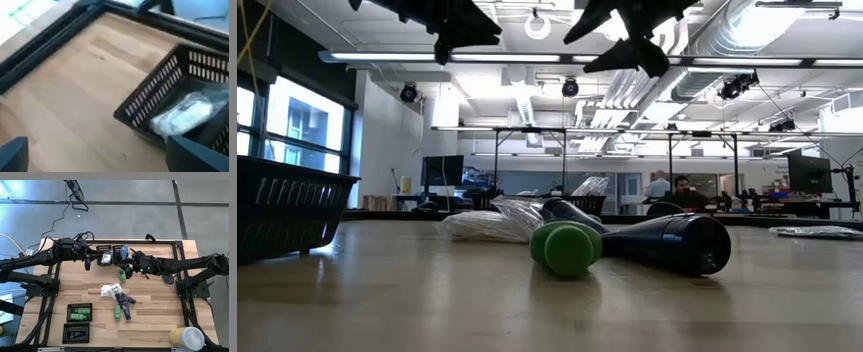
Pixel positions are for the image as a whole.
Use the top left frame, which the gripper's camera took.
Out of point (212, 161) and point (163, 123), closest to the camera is point (212, 161).
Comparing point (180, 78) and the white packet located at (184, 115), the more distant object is point (180, 78).
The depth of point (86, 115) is 45.6 cm.
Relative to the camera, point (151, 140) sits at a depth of 35.4 cm.
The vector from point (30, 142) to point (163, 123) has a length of 22.3 cm.
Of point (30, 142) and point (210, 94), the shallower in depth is point (210, 94).
